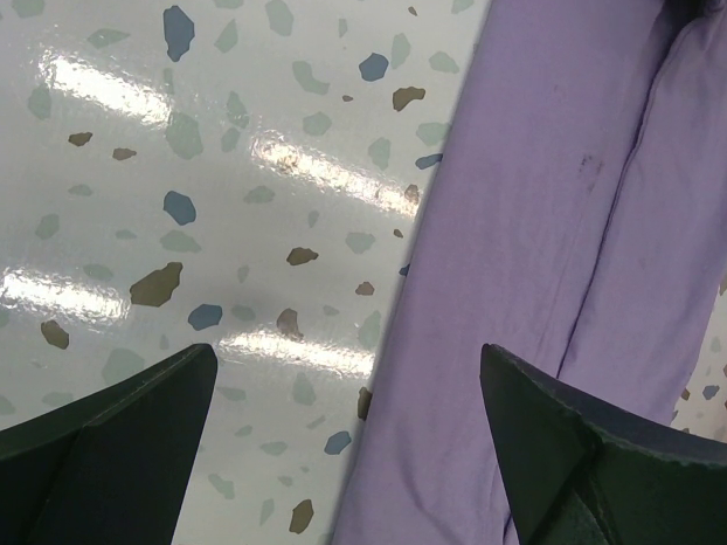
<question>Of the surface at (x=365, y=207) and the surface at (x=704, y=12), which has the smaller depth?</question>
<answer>surface at (x=365, y=207)</answer>
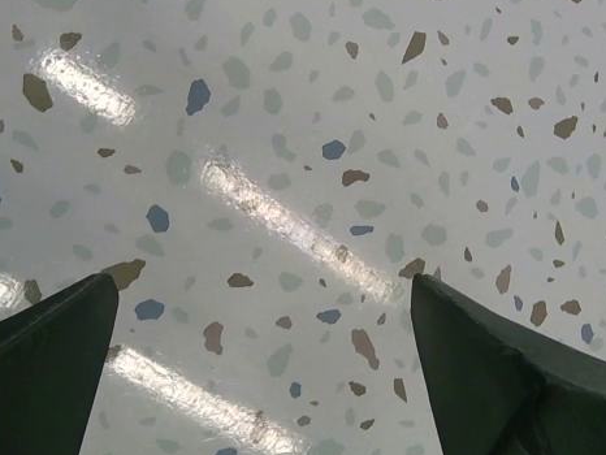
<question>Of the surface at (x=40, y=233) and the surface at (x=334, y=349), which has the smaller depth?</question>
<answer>surface at (x=40, y=233)</answer>
